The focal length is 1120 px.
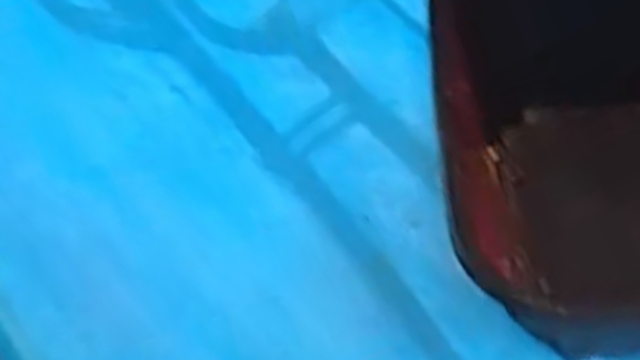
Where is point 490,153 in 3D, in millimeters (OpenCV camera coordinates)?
(78, -12, 511)

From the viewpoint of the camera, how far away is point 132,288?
0.507 metres

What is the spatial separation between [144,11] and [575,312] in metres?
0.281

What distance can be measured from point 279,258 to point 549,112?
14.3 centimetres

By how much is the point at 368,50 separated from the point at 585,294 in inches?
6.86

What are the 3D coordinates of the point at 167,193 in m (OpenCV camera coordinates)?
(-0.070, 0.006, 0.529)

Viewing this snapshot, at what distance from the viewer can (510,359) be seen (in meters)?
0.459

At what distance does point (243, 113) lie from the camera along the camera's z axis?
1.778 ft

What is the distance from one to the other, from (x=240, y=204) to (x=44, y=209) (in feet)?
0.297

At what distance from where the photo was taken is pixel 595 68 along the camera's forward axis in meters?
0.505

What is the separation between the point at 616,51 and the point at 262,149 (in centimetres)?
17.1

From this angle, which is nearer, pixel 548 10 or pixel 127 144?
pixel 548 10

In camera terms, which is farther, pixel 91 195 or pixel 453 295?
pixel 91 195

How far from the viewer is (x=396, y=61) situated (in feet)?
1.861

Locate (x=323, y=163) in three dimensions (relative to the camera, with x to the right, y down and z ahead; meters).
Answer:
(0.002, -0.008, 0.532)

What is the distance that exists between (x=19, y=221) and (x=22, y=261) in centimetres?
2.1

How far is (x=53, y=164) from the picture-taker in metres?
0.547

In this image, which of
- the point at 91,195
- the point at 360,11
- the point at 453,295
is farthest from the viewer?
the point at 360,11

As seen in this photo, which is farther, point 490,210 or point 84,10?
point 84,10

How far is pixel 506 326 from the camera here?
471 mm

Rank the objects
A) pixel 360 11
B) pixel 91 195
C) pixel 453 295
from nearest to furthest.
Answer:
1. pixel 453 295
2. pixel 91 195
3. pixel 360 11

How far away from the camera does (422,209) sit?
0.512 metres

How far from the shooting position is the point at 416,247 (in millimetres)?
501
